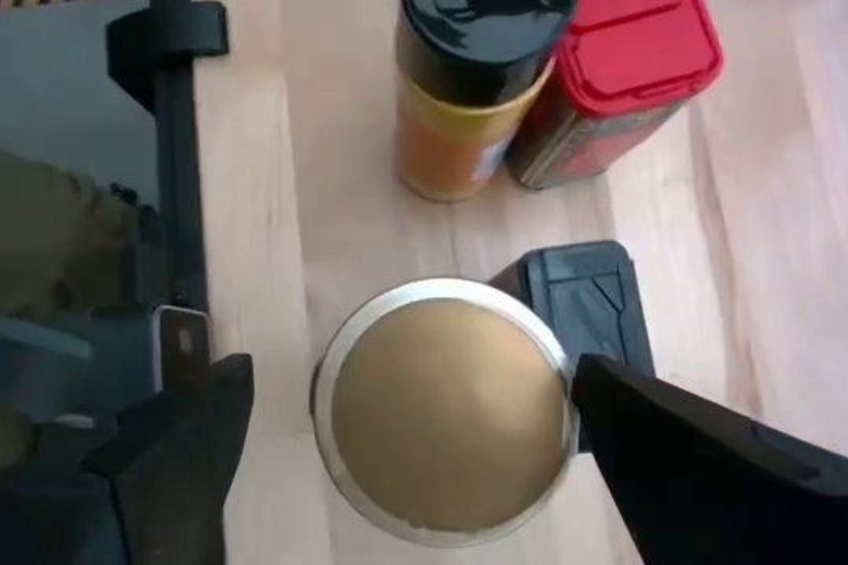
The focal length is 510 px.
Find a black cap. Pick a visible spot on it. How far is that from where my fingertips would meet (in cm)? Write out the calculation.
Where the fingertips would meet: at (418, 372), depth ≈ 10.9 cm
Black cap: at (475, 44), depth ≈ 12.2 cm
Ahead = object depth − fingertip depth = 12.2 − 10.9 = 1.3 cm
Right of the fingertips ≈ 1.5 cm
Down from the fingertips ≈ -7.7 cm
Total distance = √(ahead² + right² + down²) = √(1.3² + 1.5² + (-7.7)²) = 8.0 cm
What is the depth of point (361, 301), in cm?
22.7
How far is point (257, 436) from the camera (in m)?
0.22
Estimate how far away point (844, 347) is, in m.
0.21
